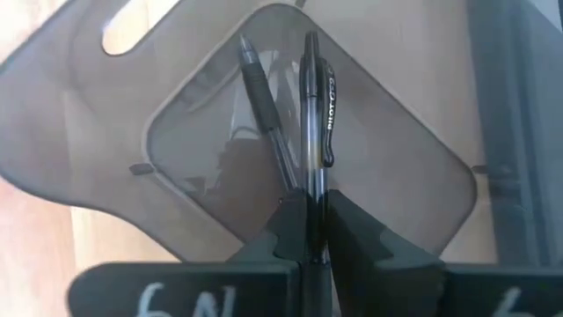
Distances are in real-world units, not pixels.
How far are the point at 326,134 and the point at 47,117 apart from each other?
142 mm

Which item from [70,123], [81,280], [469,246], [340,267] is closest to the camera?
[81,280]

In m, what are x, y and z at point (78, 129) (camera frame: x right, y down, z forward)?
(-0.104, -0.015, 0.145)

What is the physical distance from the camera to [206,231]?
0.502 feet

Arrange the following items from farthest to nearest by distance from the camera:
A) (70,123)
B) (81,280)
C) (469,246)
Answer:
(469,246)
(70,123)
(81,280)

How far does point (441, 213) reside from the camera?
0.565 feet

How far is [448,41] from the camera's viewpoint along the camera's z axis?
0.583 feet

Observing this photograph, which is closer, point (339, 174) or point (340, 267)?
point (340, 267)

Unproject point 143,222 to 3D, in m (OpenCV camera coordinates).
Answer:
(-0.072, 0.034, 0.149)

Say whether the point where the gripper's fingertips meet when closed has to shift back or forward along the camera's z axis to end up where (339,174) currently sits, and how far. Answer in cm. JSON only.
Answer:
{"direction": "forward", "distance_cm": 5.5}

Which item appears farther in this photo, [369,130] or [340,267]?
[369,130]

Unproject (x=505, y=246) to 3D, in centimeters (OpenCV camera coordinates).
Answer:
(13.3, 5.2, 16.7)

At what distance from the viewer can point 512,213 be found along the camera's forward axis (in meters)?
0.169

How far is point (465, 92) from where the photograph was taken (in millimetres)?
179

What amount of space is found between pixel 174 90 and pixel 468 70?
17.9cm

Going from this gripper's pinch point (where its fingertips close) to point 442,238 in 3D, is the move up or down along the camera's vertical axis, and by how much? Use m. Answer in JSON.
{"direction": "down", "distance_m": 0.030}

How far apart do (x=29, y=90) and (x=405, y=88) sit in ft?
0.671

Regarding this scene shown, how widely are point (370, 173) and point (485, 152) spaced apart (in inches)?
3.09

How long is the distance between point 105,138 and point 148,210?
0.141 feet

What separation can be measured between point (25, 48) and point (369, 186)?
0.644 feet

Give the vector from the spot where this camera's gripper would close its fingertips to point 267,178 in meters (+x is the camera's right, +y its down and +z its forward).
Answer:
(-0.018, -0.007, 0.049)

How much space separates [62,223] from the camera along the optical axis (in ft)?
0.468

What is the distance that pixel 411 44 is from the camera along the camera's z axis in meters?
0.174

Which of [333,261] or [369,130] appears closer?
[333,261]

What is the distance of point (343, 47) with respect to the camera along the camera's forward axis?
0.550 feet

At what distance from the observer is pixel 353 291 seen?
6.7 cm

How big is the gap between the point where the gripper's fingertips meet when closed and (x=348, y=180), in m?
0.063
